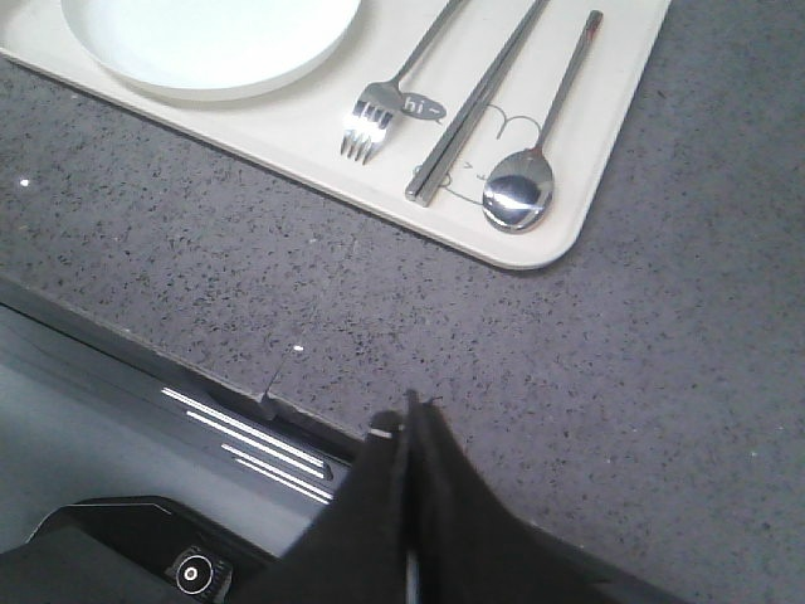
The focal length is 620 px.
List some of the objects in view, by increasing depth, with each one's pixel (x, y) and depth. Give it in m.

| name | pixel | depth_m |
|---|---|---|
| metal spoon | [518, 191] | 0.335 |
| metal chopstick | [432, 174] | 0.349 |
| metal fork | [377, 105] | 0.356 |
| beige tray | [294, 131] | 0.361 |
| white plate | [185, 49] | 0.381 |

